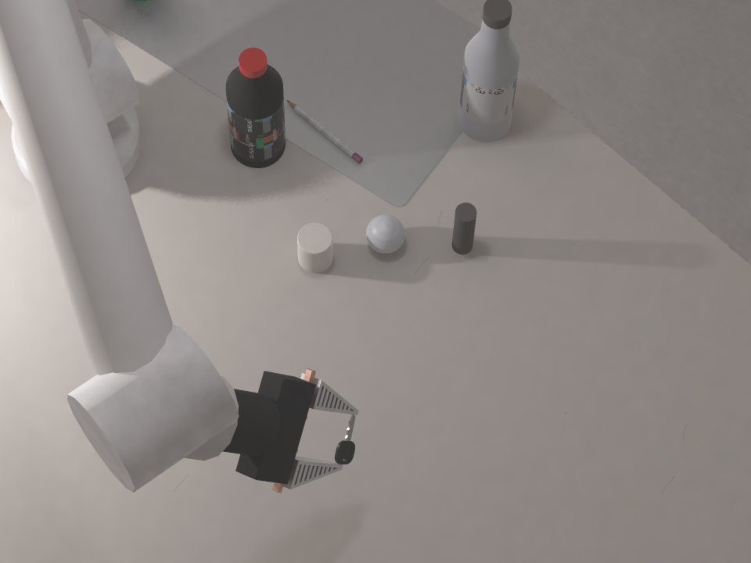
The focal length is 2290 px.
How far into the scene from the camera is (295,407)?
87.26 inches

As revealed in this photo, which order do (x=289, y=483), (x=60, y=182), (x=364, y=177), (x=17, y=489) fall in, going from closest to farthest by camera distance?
(x=60, y=182) → (x=289, y=483) → (x=17, y=489) → (x=364, y=177)

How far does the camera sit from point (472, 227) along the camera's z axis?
2.469 m

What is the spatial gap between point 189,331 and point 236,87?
0.882 feet

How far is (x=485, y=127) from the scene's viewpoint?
8.379ft

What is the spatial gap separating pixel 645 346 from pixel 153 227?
556mm

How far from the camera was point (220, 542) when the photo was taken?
2371 millimetres

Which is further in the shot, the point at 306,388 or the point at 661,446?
the point at 661,446

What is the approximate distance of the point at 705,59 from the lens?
3.473 meters

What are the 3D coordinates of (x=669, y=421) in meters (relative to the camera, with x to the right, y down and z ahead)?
(0.313, 0.150, 2.438)

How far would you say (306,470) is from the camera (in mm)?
2254

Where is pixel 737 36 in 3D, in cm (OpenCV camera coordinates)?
(55.2, -37.4, 349.1)

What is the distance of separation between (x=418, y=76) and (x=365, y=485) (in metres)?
0.504

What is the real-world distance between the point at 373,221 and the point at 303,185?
0.107 meters

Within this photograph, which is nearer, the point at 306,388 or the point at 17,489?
the point at 306,388

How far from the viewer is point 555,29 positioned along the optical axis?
3.492m

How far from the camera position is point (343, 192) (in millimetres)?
2553
